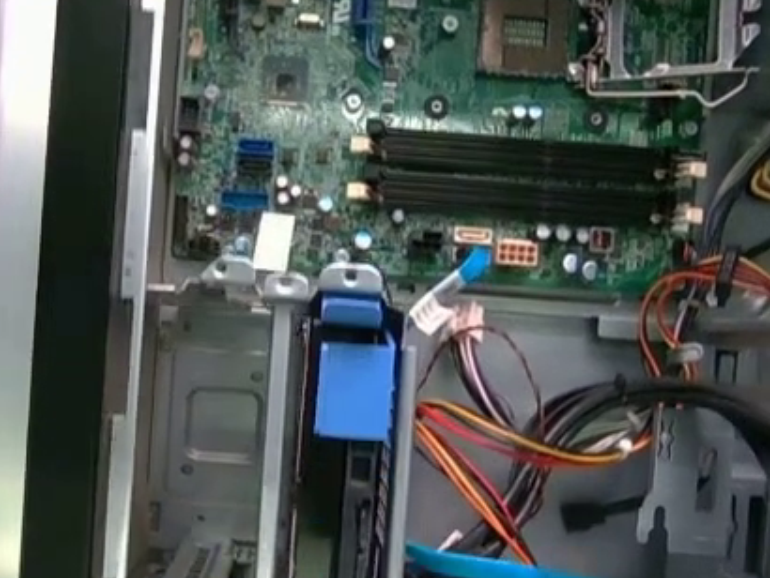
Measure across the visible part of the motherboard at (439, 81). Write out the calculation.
True span ≈ 22.2 cm
Edges: (183, 70), (667, 91)
Apparent span = √((667 - 183)² + (91 - 70)²) = 484 px
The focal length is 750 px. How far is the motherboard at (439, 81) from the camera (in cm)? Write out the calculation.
Depth = focal length · true span / apparent span = 750 · 22.2 / 484 = 34.4 cm
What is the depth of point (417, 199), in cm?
34.1
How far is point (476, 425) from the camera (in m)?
0.292
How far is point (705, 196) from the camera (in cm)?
35.3
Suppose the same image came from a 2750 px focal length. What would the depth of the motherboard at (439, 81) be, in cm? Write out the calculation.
Depth = focal length · true span / apparent span = 2750 · 22.2 / 484 = 126.1 cm
